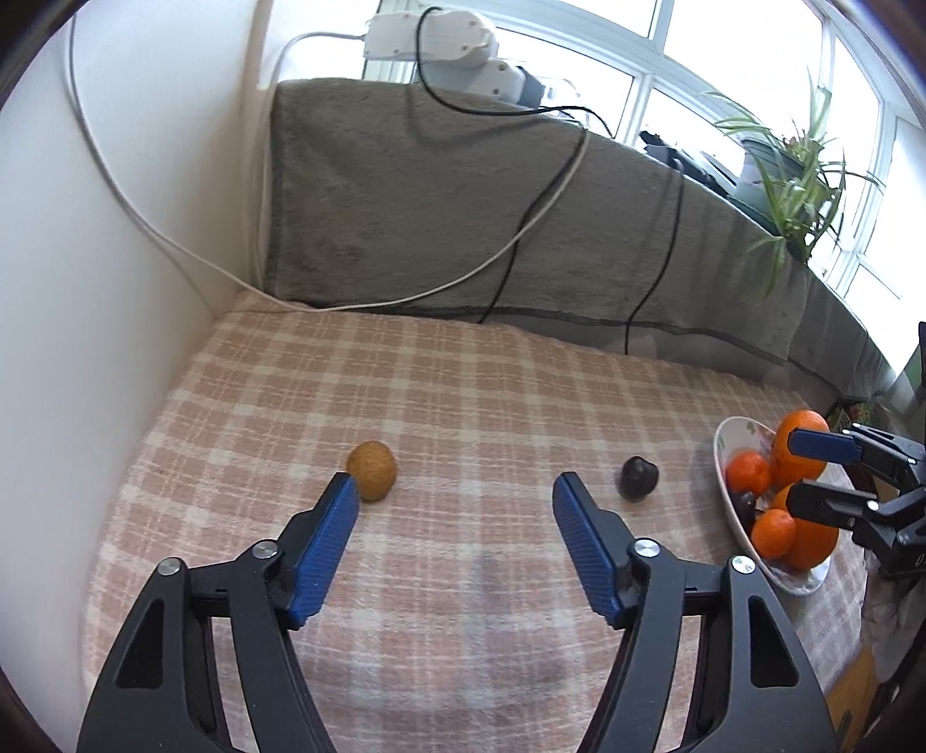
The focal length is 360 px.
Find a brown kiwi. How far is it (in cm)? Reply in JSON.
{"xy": [372, 470], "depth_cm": 17.1}
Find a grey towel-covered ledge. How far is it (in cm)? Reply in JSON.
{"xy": [463, 220], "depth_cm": 27.4}
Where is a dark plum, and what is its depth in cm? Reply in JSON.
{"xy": [637, 476], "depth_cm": 20.4}
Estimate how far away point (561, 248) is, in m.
0.292
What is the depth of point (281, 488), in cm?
17.0
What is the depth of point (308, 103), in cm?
19.2
